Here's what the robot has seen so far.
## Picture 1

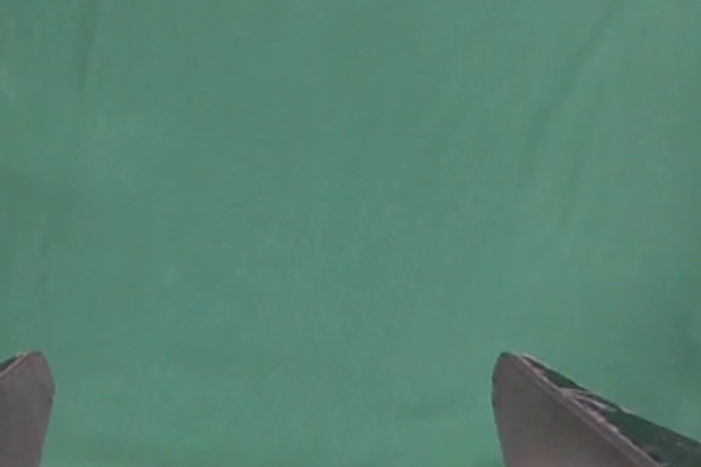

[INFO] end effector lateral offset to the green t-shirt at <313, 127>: right by 22 millimeters
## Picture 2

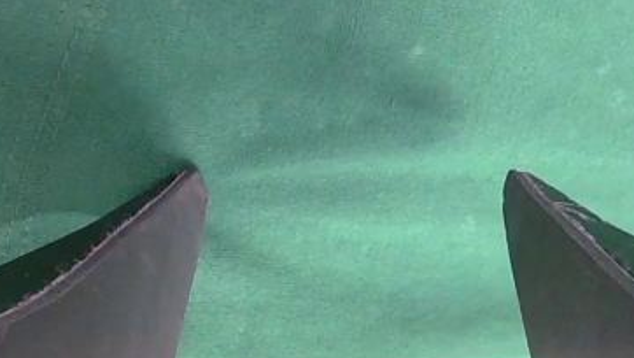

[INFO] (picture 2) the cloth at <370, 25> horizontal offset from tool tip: right by 6 millimeters
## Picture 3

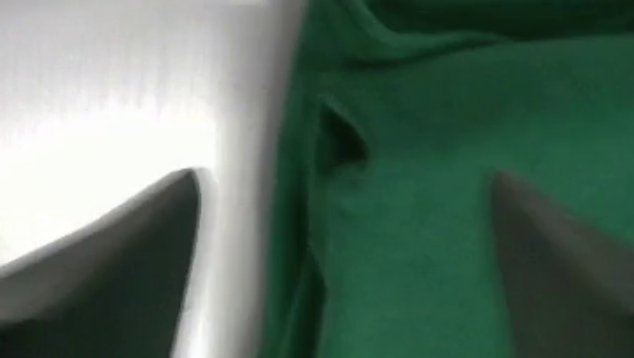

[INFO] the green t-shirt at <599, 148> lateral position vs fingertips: right by 88 millimeters
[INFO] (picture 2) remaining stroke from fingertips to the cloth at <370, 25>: 22 millimeters
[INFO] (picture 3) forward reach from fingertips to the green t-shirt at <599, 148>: 57 millimeters
